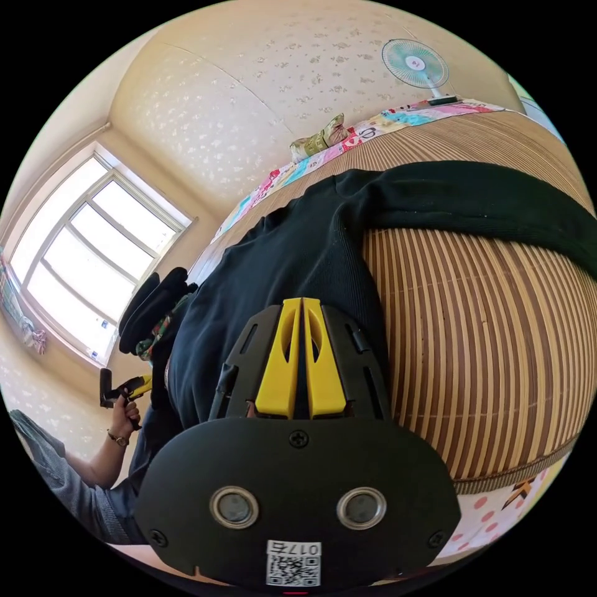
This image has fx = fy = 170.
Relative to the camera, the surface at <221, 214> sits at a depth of 205 cm.
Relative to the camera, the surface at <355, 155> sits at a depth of 45 cm.
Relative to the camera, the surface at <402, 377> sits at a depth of 10 cm.
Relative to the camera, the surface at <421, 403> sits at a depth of 9 cm.
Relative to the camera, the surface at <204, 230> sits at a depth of 195 cm.
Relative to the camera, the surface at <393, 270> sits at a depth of 15 cm.
